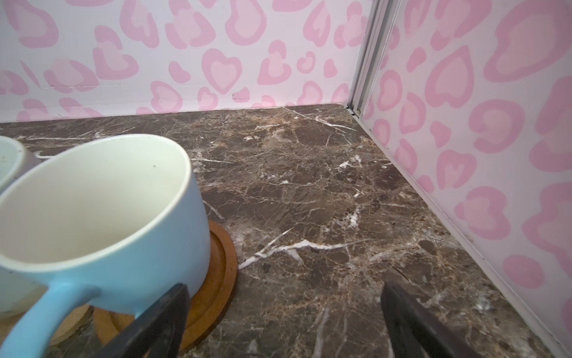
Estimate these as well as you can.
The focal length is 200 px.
**Question:** For this image, determine the depth of the surface at 263,312. Tell me briefly.
**Answer:** 16.5 centimeters.

**Question:** what is distance of the surface at 321,92 to the camera
Tell me briefly.
**Answer:** 45.3 centimeters or so.

**Question:** Guess how far the surface at 219,196 is from the lens. Answer in a sentence.
**Answer:** It's 24.5 centimeters away.

**Question:** Taking depth into account, what's the distance between the surface at 151,294 and the surface at 321,92? Tell me briefly.
**Answer:** ~44.8 centimeters

**Question:** Estimate the distance from the camera to the surface at 151,294. Answer in a sentence.
**Answer:** It's roughly 10.7 centimeters from the lens.

**Question:** Depth estimate for the surface at 121,37, please. Tell me briefly.
**Answer:** Depth: 32.5 centimeters.

**Question:** Tell me which of the surface at 514,293 and the surface at 236,347 is more distant from the lens. Answer in a sentence.
**Answer:** The surface at 514,293 is deeper.

